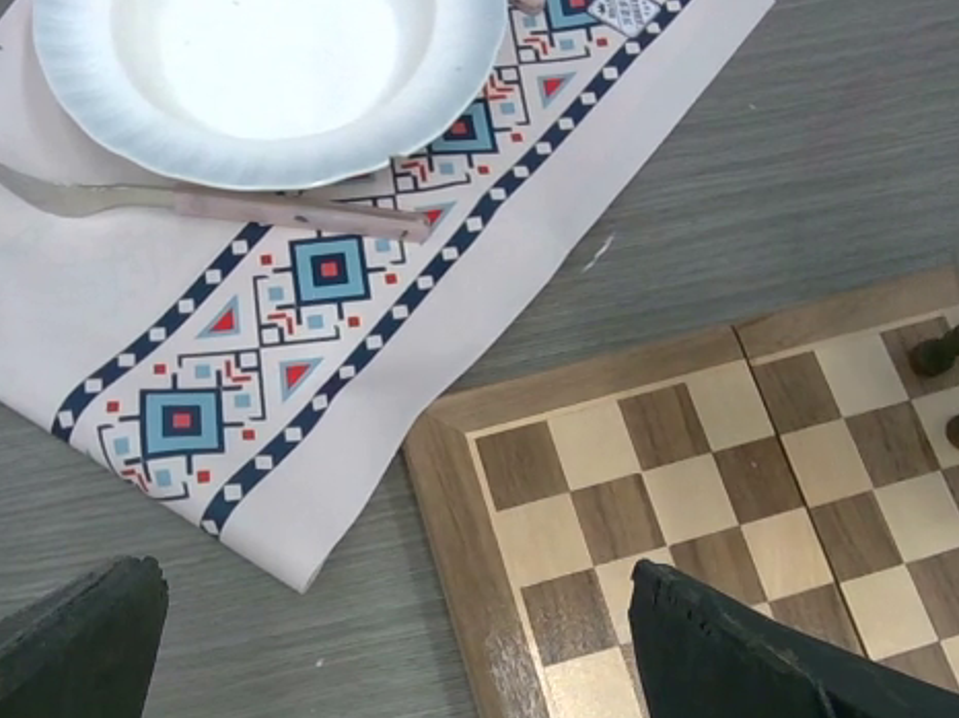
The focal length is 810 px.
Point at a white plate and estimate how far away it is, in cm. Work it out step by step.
Location: (231, 83)
Endpoints: (50, 84), (482, 84)
Apparent size = 482 - 50 = 432 px
Real size ≈ 18.2 cm
Distance = focal length * real size / apparent size = 810 * 18.2 / 432 = 34.1 cm
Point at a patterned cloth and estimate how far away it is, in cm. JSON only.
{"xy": [250, 369], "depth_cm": 34.8}
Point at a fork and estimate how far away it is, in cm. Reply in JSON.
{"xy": [52, 196], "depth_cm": 36.1}
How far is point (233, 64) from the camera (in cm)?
37.3
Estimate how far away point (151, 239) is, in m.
0.365
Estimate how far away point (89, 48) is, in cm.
34.9
